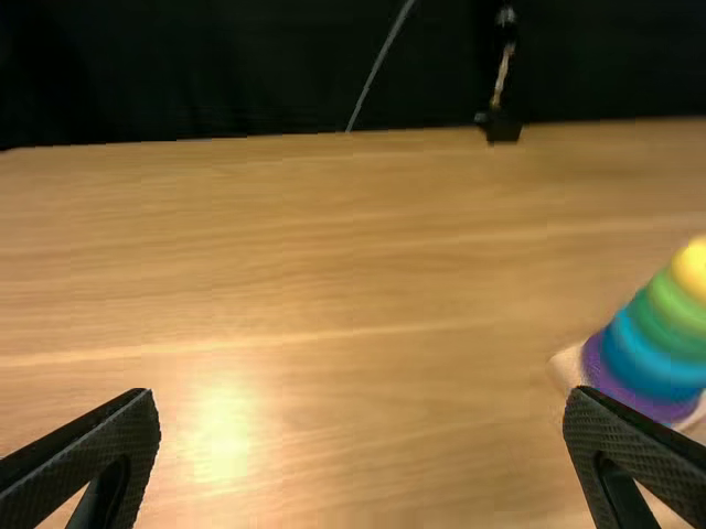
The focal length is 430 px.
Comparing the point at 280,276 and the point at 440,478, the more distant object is the point at 280,276.
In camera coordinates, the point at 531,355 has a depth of three hundred sixty-two millimetres.
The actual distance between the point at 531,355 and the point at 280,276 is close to two hundred thirty-eight millimetres.
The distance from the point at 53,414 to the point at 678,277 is four hundred thirty-four millimetres.
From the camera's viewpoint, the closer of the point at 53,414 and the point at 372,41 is the point at 53,414.
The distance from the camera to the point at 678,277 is two hundred fifty-four millimetres.
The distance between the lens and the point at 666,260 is four hundred forty-eight millimetres.
